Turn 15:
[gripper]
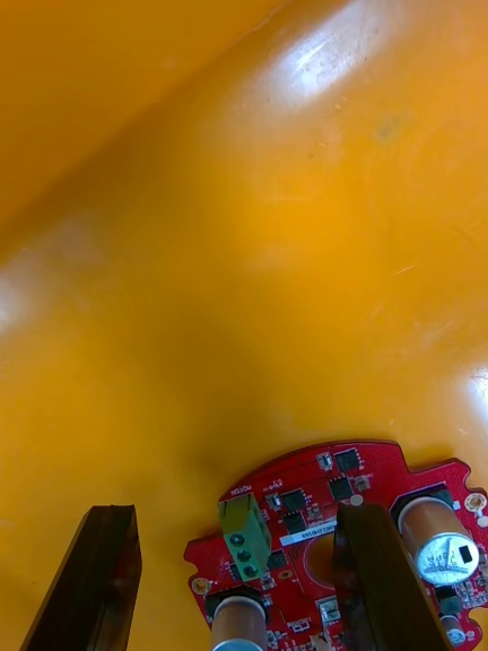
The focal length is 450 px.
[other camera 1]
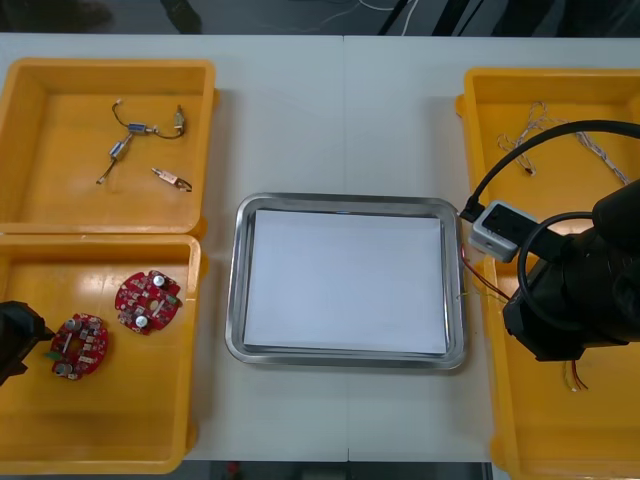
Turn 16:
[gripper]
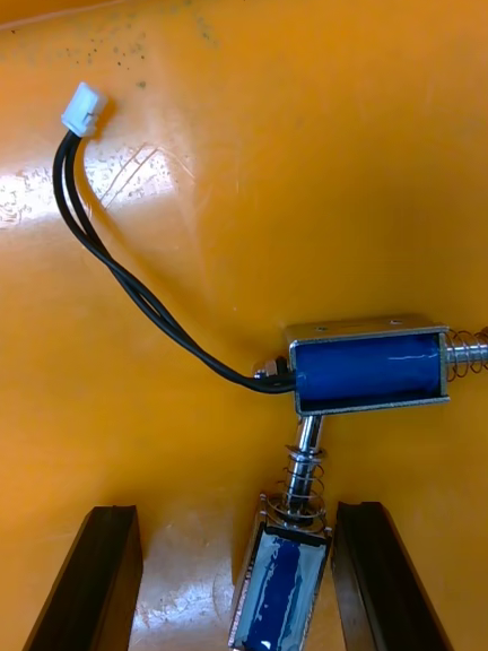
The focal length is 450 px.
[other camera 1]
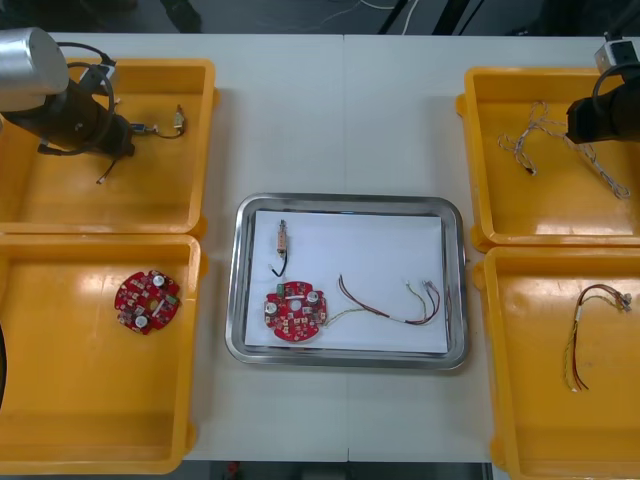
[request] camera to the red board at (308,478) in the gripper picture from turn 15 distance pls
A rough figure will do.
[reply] 127mm
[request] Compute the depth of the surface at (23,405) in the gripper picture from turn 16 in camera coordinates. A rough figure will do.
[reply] 98mm
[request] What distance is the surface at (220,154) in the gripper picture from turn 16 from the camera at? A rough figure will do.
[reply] 87mm
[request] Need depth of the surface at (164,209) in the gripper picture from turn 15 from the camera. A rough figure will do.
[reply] 99mm
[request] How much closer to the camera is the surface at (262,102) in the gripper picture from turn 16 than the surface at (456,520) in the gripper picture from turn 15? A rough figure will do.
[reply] 34mm
